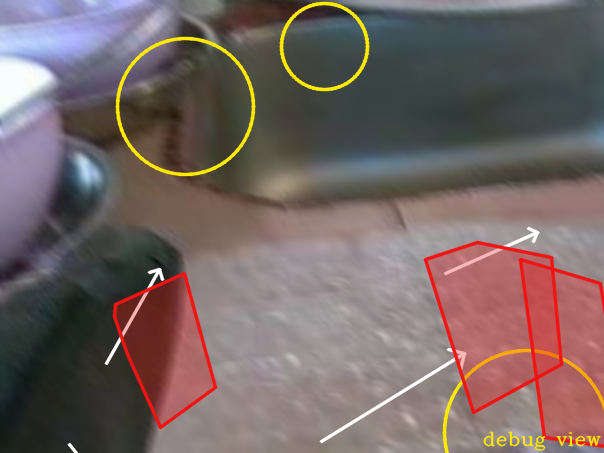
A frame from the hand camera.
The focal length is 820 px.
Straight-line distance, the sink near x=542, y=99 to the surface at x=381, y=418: 48.7 cm.
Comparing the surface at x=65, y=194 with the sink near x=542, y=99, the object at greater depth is the sink near x=542, y=99.
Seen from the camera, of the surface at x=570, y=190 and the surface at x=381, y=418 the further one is the surface at x=570, y=190.
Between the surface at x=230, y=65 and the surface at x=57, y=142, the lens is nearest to the surface at x=57, y=142.
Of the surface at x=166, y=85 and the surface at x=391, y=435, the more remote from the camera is the surface at x=166, y=85.
